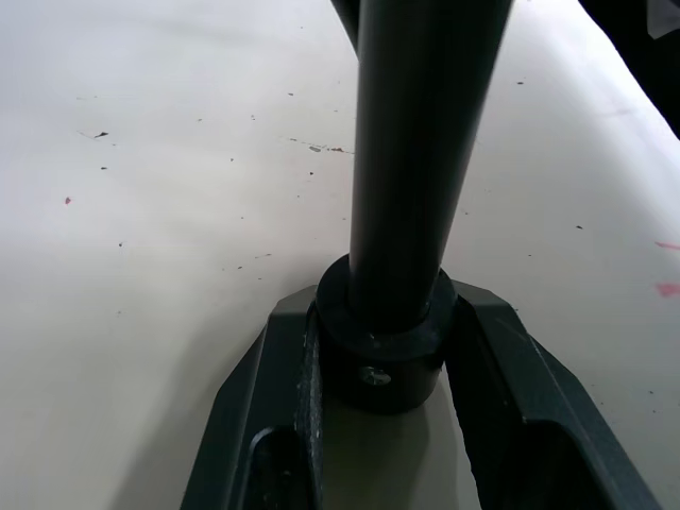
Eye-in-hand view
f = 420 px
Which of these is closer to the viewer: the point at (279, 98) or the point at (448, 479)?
the point at (448, 479)
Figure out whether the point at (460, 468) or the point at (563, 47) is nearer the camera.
the point at (460, 468)
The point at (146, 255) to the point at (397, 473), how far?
about 8.2 cm
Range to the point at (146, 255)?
about 11.1 cm
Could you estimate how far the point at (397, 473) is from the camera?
about 8.3 cm
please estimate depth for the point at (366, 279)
about 6.9 cm
